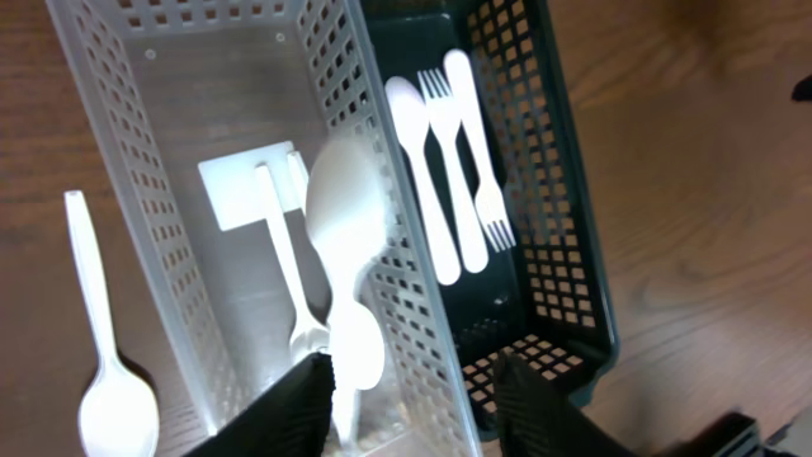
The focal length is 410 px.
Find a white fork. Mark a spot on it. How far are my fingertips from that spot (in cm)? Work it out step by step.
Where the fingertips would meet: at (405, 375), depth ≈ 9.5 cm
White fork: at (444, 112), depth ≈ 31.1 cm
Forward = object depth − fingertip depth = 31.1 − 9.5 = 21.6 cm
Right of the fingertips ≈ 2.8 cm
Down from the fingertips ≈ -12.2 cm
Straight-line distance = √(forward² + right² + down²) = √(21.6² + 2.8² + (-12.2)²) = 25.0 cm
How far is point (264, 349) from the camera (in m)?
0.272
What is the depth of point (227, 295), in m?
0.264
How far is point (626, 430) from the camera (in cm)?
40.4
